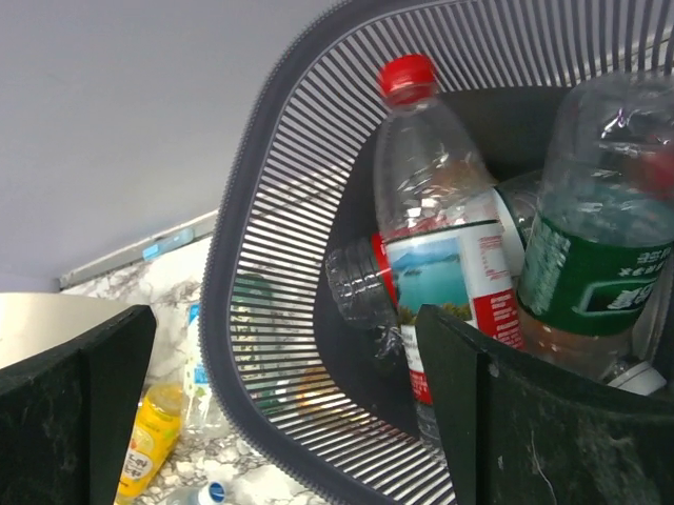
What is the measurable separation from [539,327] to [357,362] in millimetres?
120

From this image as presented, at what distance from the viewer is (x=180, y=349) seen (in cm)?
68.8

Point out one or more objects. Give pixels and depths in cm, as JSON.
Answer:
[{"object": "green label", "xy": [612, 242], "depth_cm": 22.9}, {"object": "red cap", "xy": [408, 75], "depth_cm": 25.7}]

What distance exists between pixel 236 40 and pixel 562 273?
295 mm

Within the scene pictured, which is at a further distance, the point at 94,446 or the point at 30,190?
the point at 30,190

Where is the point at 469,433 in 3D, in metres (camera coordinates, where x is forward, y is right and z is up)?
(0.106, 0.030, -0.041)

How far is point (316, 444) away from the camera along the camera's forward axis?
234 millimetres

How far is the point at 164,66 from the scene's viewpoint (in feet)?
1.25

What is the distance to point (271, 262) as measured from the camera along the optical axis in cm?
29.3

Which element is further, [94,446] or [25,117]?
[25,117]

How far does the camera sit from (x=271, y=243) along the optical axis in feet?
0.95

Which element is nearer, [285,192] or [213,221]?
[285,192]

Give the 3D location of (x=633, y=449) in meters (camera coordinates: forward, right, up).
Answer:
(0.055, 0.034, -0.023)

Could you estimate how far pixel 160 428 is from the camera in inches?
23.70

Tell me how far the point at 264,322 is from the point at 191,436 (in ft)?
1.50

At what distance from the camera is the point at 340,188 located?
1.094 feet

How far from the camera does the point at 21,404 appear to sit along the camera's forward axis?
0.07m

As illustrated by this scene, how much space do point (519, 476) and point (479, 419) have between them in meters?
0.02
